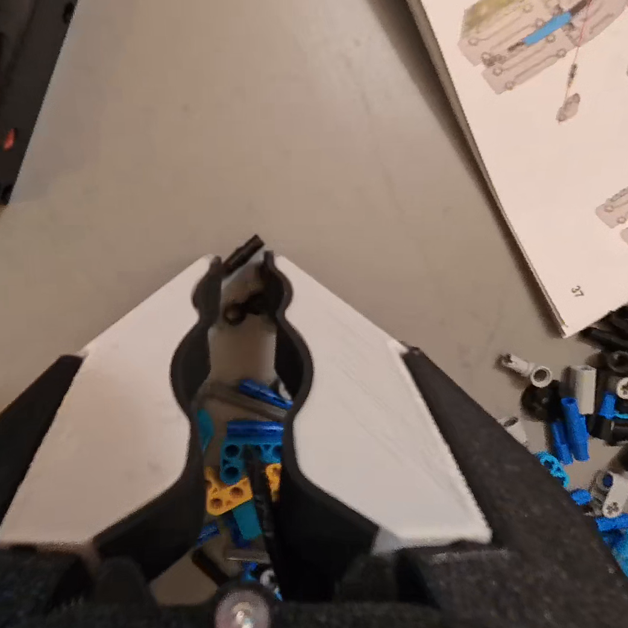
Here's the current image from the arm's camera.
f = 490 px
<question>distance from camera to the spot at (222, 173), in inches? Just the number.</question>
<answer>6.1</answer>
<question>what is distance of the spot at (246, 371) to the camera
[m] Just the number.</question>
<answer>0.168</answer>
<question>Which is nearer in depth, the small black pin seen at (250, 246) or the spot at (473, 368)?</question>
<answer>small black pin seen at (250, 246)</answer>
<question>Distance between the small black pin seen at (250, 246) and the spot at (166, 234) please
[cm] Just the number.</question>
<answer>2.8</answer>
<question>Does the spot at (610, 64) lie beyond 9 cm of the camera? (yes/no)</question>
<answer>Yes.</answer>
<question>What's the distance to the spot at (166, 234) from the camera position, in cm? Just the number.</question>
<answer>15.4</answer>
